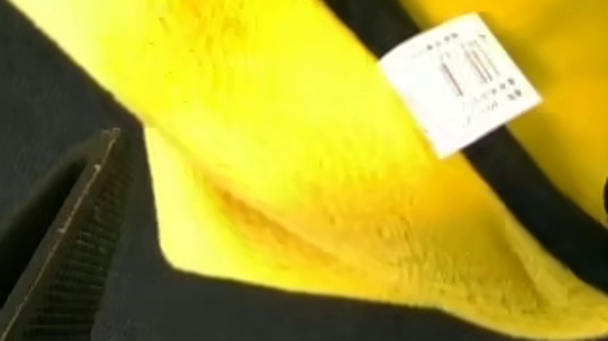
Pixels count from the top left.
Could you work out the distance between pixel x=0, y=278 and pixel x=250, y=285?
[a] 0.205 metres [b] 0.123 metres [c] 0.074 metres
[b] 0.123 metres
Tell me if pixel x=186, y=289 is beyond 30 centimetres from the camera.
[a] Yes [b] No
[b] No
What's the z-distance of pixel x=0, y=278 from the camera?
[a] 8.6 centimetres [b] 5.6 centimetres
[a] 8.6 centimetres
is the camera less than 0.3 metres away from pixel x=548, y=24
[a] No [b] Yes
[b] Yes
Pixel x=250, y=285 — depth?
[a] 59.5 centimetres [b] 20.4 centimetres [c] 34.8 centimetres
[b] 20.4 centimetres
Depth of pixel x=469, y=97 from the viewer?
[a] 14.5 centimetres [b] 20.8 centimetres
[a] 14.5 centimetres
